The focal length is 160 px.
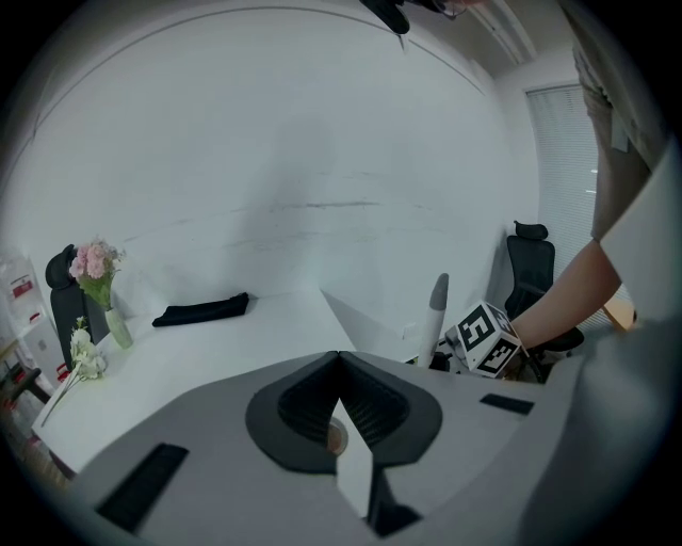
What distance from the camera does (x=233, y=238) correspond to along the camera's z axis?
1.553 feet

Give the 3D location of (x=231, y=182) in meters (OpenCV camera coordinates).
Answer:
(-0.347, -0.289, 0.417)

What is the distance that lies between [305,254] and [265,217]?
0.618 feet

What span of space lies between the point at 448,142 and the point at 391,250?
0.692m

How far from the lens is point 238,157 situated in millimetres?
396

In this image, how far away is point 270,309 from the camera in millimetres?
486

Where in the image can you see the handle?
[437,315]

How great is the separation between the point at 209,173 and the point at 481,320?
752mm

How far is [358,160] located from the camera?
52.8 cm

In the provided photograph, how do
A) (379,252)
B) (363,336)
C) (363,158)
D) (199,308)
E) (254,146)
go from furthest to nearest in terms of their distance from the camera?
1. (363,336)
2. (379,252)
3. (363,158)
4. (199,308)
5. (254,146)

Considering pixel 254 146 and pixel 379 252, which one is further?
pixel 379 252

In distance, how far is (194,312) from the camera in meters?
0.425

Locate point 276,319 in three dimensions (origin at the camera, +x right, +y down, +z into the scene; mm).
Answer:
(-183, 134, 435)

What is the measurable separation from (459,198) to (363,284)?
29.79 inches

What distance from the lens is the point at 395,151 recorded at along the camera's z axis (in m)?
0.559

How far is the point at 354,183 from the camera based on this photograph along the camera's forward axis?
1.813 ft

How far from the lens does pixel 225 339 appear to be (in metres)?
0.345

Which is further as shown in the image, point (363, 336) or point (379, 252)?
point (363, 336)
